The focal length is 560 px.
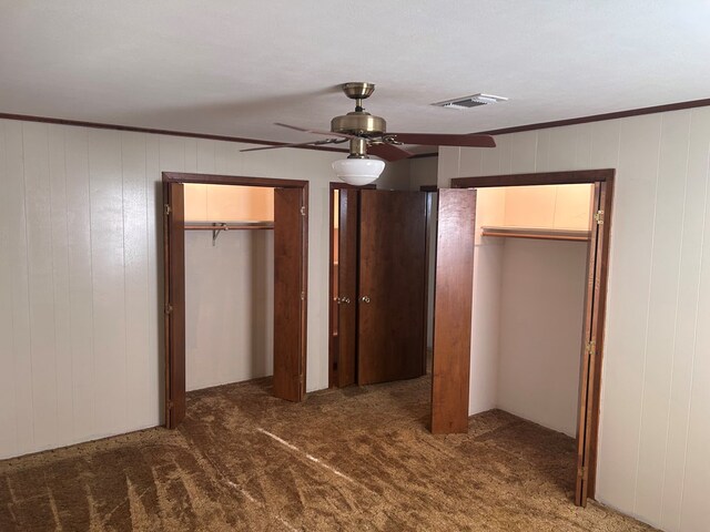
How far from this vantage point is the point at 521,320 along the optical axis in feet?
15.1

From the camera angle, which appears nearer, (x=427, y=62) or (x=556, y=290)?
(x=427, y=62)

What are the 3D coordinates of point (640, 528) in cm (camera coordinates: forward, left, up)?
(310, -159, -146)

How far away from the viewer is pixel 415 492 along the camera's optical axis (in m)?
3.41

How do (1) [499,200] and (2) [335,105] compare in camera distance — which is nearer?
(2) [335,105]

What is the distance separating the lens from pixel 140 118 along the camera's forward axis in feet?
11.7

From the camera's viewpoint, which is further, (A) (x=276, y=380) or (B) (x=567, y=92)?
(A) (x=276, y=380)

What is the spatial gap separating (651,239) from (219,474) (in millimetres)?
2960

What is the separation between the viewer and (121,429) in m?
4.22

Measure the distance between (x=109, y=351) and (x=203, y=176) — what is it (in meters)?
1.50

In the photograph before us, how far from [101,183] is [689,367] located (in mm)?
3856

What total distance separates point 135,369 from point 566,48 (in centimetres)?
366

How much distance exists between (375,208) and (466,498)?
279cm

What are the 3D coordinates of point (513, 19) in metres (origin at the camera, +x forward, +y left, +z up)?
(1.70, -0.48, 0.75)

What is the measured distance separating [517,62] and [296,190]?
115 inches

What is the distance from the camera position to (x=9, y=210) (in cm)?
362

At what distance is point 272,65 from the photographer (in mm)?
2270

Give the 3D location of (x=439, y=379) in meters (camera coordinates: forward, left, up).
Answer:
(4.23, -0.64, -0.86)

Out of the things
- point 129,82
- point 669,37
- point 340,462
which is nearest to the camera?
point 669,37

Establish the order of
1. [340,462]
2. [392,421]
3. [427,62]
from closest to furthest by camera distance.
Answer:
[427,62]
[340,462]
[392,421]

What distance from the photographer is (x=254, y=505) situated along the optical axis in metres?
3.24

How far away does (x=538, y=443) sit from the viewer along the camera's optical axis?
416cm

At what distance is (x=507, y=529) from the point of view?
304cm
